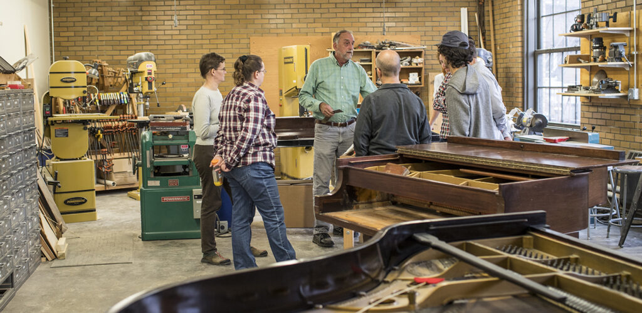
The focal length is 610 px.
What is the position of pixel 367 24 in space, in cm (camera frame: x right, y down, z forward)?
(77, -219, 1017)

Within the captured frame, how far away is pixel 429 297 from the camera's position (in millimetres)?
1736

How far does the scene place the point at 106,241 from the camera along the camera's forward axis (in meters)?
5.94

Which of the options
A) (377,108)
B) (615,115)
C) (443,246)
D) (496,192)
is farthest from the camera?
(615,115)

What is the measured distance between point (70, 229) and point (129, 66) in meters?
2.90

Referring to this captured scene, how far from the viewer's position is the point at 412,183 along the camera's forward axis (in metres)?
2.86

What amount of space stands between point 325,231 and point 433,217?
8.65 ft

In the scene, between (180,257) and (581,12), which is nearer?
(180,257)

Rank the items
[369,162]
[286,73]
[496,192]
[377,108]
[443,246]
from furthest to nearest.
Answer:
[286,73]
[377,108]
[369,162]
[496,192]
[443,246]

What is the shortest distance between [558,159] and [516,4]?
6.98m

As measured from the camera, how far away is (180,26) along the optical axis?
32.4ft

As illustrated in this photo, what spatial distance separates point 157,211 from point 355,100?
6.99 feet

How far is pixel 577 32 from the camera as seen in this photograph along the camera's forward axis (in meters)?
6.93

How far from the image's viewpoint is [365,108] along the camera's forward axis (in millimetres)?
4203

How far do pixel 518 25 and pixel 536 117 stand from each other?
2623 mm

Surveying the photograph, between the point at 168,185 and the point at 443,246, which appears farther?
the point at 168,185

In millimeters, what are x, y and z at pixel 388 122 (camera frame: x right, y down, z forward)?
(458, -234, 4168)

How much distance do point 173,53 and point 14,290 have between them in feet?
19.9

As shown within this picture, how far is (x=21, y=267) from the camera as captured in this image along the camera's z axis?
181 inches

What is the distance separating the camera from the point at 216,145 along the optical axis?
4.18 metres

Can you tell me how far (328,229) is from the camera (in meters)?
5.69

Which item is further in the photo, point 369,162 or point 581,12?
point 581,12

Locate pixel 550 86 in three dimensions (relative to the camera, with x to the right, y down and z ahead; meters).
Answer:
(3.34, -1.01, 8.94)
